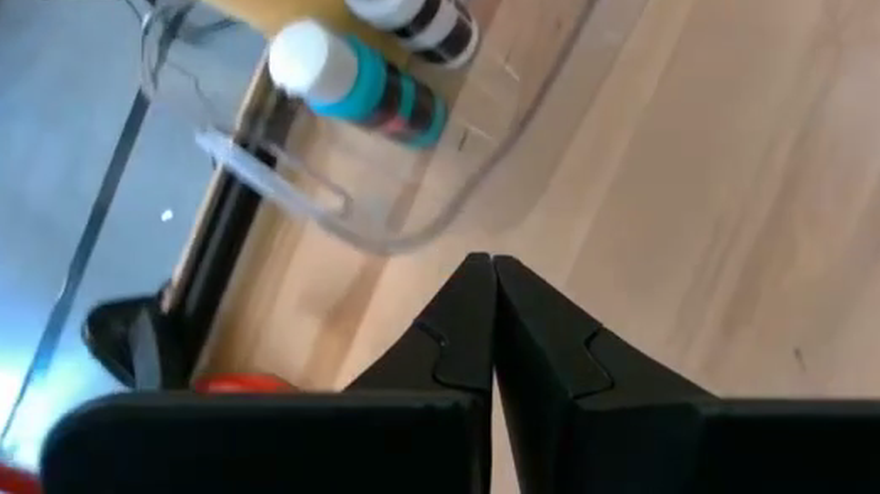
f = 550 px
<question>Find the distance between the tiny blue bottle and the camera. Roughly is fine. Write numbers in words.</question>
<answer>twenty centimetres</answer>
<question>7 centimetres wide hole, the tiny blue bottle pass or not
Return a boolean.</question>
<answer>true</answer>
